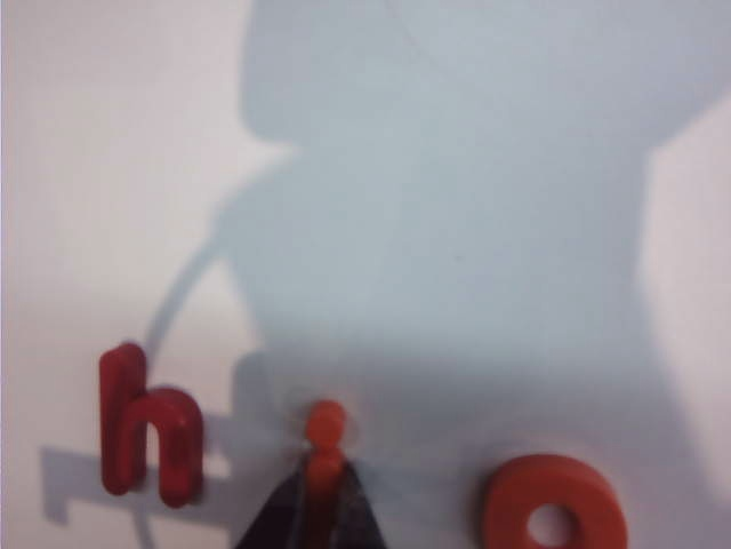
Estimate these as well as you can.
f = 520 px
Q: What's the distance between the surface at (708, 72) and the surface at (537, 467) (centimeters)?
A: 6.0
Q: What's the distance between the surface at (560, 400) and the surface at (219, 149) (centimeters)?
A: 6.6
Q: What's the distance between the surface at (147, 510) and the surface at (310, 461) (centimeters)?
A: 3.7
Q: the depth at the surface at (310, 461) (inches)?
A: 3.4
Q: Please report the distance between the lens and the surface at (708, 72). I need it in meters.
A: 0.068
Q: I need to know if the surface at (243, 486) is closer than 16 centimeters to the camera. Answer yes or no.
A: yes
